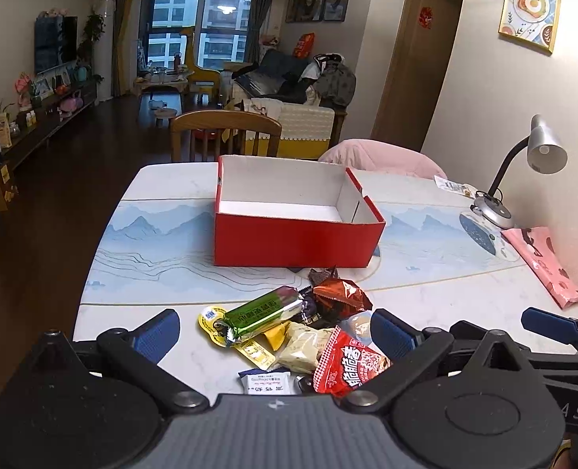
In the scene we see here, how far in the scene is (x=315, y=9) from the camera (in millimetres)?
2636

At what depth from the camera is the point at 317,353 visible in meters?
0.340

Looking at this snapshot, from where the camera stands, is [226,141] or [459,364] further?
[226,141]

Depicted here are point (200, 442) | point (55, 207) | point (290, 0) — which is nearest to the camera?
point (200, 442)

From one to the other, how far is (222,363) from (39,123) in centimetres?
315.3

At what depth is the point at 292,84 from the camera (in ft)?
7.848

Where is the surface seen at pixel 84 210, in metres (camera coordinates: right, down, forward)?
(-1.353, -0.169, 1.632)

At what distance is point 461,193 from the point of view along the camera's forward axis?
95.7 centimetres

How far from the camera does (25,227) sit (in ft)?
4.505

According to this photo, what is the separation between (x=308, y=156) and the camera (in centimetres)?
234.7

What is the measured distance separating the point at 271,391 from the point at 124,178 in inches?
86.66

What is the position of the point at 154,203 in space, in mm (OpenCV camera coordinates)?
(-288, -69, 589)

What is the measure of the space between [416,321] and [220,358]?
0.324 m

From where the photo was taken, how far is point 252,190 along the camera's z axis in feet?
2.075

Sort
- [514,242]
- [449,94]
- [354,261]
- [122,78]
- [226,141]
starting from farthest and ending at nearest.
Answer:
[122,78] > [226,141] > [449,94] > [514,242] > [354,261]

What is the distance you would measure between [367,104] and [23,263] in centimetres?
274.8

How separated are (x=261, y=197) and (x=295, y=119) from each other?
1.667 m

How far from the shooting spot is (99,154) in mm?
2281

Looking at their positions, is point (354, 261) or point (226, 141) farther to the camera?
point (226, 141)

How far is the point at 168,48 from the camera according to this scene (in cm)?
390.2

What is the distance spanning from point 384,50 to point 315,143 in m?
1.008

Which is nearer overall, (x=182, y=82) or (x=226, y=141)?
(x=226, y=141)

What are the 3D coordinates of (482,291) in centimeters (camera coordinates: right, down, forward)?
(43.1, 12.4, 54.8)
